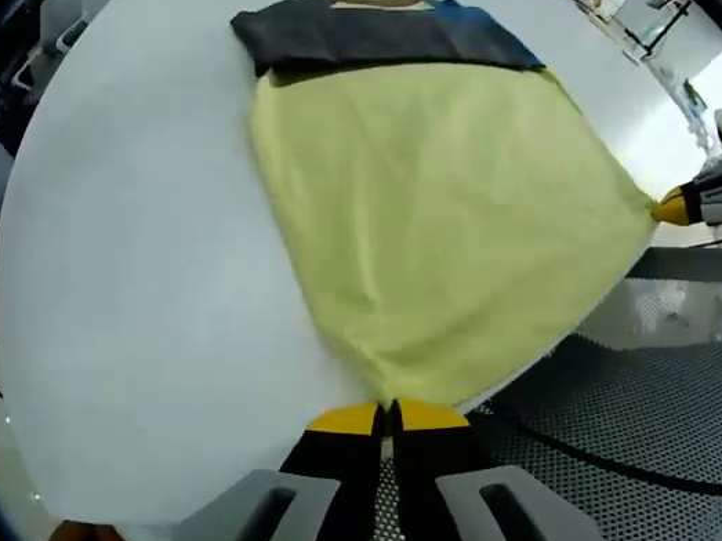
Operator: If I'm looking through this camera, how far away is the point at (598, 65)?
A) 350 mm
B) 79 mm
C) 166 mm
D) 739 mm
Robot: A)
Operator: If I'm looking through this camera, how far away is the point at (552, 46)?
A) 309 mm
B) 437 mm
Robot: A)
Operator: If I'm looking through this camera, how far away is the point at (173, 369)?
A) 188 mm
B) 125 mm
Robot: B)
Operator: If I'm looking through this camera, how far away is the point at (291, 308)?
A) 312 mm
B) 144 mm
Robot: B)
Operator: If I'm looking through this camera, how far away is the point at (307, 421)?
A) 129 mm
B) 191 mm
Robot: A)
